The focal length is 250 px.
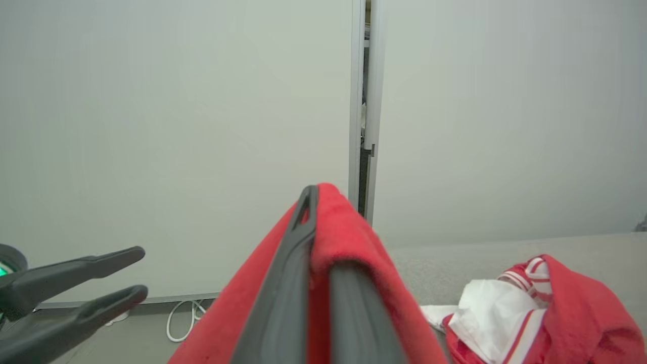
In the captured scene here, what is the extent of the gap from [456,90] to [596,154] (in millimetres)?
548

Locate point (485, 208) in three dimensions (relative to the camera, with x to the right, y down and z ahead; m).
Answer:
(0.503, 0.084, 0.749)

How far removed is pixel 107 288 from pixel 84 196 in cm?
28.0

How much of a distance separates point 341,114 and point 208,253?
1.719 feet

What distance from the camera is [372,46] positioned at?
0.579 m

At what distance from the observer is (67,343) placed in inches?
4.33

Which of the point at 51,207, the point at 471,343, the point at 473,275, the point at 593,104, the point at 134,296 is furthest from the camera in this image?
the point at 593,104

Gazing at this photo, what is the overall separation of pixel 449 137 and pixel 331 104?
0.332 meters

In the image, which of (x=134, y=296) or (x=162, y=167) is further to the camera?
(x=162, y=167)

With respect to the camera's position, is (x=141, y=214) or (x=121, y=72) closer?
(x=121, y=72)

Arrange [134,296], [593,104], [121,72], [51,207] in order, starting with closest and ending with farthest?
1. [134,296]
2. [121,72]
3. [51,207]
4. [593,104]

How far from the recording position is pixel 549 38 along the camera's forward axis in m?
0.603

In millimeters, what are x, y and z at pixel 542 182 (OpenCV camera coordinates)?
(681, 5, 740)

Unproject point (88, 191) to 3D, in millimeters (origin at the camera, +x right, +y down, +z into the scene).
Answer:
(-578, 25, 597)

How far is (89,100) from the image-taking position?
0.537 meters

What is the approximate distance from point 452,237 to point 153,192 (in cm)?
85.9

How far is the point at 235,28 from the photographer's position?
53.1 centimetres

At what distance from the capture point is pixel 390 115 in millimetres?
630

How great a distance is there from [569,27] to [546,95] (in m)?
0.176

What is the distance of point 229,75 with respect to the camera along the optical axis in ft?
1.832

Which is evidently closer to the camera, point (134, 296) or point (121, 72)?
point (134, 296)

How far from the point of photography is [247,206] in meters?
0.661

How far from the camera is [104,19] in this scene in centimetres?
49.4
